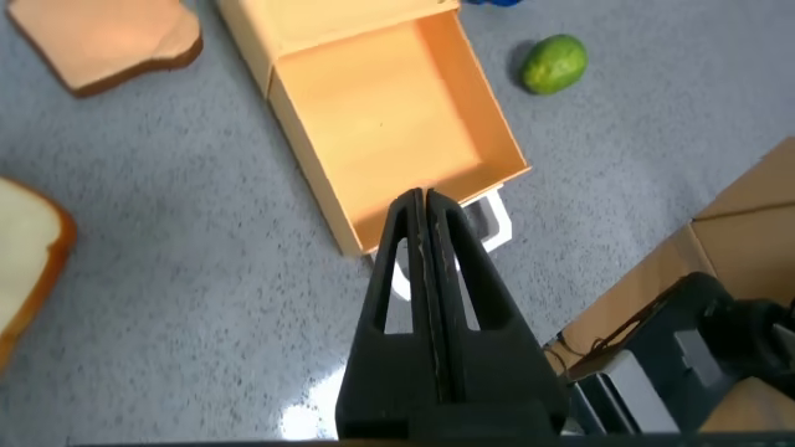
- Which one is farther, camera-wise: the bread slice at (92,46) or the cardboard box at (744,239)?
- the cardboard box
